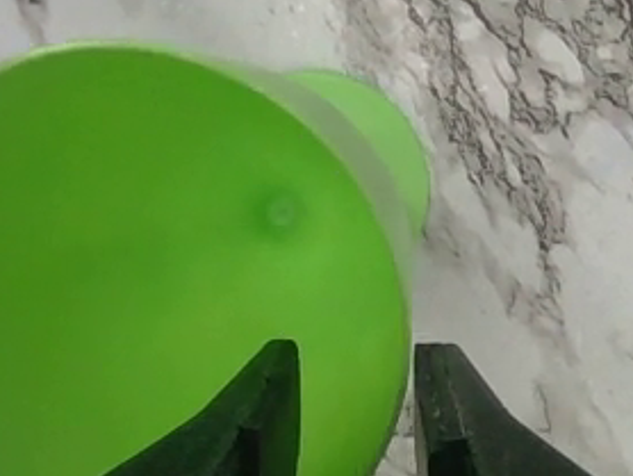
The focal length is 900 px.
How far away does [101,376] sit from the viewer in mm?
178

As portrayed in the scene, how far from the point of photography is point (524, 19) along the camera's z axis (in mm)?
283

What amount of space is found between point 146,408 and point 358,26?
0.157m

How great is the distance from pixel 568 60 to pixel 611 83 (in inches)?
0.62

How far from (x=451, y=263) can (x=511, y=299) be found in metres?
0.023

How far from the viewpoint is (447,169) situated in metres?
0.290

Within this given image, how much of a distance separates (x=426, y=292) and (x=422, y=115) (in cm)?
5.8

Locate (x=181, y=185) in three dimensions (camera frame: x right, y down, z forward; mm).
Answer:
(-29, -11, 201)

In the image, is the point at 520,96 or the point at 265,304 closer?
the point at 265,304

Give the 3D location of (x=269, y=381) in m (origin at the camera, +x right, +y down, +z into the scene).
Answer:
(-0.006, 0.020, 0.123)

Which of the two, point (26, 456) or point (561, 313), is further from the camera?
point (561, 313)

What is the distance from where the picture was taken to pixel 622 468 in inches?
11.41

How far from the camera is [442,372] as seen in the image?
126mm

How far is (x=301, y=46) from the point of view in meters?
0.294

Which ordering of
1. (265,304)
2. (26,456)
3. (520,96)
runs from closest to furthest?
(26,456)
(265,304)
(520,96)

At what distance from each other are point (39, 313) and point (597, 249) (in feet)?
0.601

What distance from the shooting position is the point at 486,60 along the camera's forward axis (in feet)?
0.937

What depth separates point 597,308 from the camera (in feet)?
0.940

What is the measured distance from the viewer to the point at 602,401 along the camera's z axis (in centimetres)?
28.9

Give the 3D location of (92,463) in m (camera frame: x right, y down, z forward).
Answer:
(-0.040, 0.041, 0.166)

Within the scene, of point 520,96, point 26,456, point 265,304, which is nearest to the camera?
point 26,456

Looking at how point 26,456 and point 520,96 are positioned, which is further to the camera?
point 520,96

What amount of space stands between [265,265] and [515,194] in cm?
10.2
